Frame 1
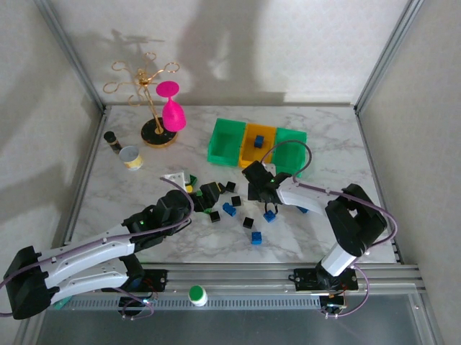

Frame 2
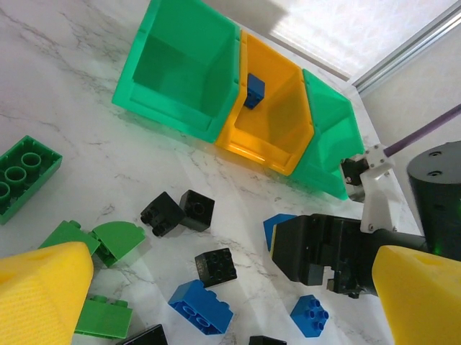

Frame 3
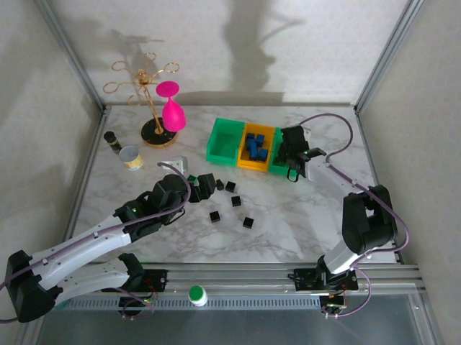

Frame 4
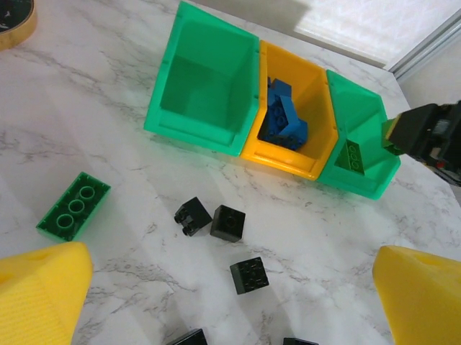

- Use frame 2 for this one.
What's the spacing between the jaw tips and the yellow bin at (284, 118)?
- 35.8cm
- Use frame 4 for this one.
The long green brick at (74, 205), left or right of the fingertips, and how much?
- Left 14.8cm
